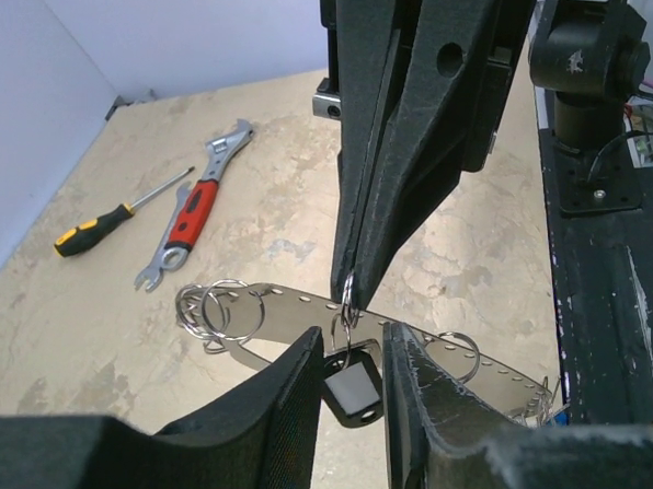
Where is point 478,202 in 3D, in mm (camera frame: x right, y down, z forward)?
(154, -42, 462)

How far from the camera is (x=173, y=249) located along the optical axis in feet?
1.867

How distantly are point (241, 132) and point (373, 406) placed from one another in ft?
1.871

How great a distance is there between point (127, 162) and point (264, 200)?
0.292m

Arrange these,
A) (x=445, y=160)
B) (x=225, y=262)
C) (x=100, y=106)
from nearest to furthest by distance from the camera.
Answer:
(x=445, y=160) < (x=225, y=262) < (x=100, y=106)

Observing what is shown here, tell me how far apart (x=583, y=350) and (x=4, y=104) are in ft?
2.738

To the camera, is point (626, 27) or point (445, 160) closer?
point (445, 160)

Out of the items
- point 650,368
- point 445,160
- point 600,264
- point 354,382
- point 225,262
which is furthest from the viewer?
point 225,262

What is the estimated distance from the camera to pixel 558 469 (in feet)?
0.100

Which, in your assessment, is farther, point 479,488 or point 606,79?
point 606,79

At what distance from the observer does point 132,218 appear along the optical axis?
0.656 meters

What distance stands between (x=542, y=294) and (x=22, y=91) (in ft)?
2.637

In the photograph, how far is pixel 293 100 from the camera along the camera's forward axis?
706mm

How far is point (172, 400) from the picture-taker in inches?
17.71

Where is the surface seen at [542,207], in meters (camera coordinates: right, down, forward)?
(0.208, -0.036, 0.430)

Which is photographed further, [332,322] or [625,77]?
[625,77]

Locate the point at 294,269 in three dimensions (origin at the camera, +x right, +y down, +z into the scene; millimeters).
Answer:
(-32, 26, 496)

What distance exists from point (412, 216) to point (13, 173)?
0.768 meters

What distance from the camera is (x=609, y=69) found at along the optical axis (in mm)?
337

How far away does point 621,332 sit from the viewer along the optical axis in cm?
33.0

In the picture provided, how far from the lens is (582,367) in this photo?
328mm

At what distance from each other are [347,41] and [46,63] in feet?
2.771

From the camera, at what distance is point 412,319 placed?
0.409m
